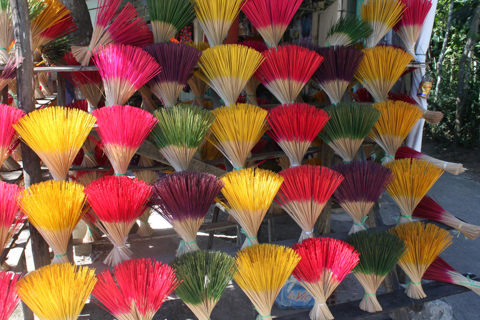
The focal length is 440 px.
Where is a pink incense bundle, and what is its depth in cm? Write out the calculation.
Position in the image: (118, 210)
Edge pixels: (117, 264), (118, 176)
Size in pixels = √((118 − 117)² + (264 − 176)²) = 88 px
Real size ≈ 37.5 cm
Distance from the camera = focal length × real size / size in pixels = 440 × 37.5 / 88 = 187.5 cm
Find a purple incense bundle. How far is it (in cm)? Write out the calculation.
Position in the image: (185, 203)
Edge pixels: (179, 255), (189, 171)
Size in pixels = √((189 − 179)² + (255 − 171)²) = 85 px
Real size ≈ 37.3 cm
Distance from the camera = focal length × real size / size in pixels = 440 × 37.3 / 85 = 193.1 cm
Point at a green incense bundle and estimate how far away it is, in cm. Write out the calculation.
Position in the image: (375, 262)
Edge pixels: (367, 311), (380, 231)
Size in pixels = √((380 − 367)² + (311 − 231)²) = 81 px
Real size ≈ 36.2 cm
Distance from the camera = focal length × real size / size in pixels = 440 × 36.2 / 81 = 196.6 cm
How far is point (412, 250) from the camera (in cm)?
209.0
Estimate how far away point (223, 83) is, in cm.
223.0
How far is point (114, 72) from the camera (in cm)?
202.4
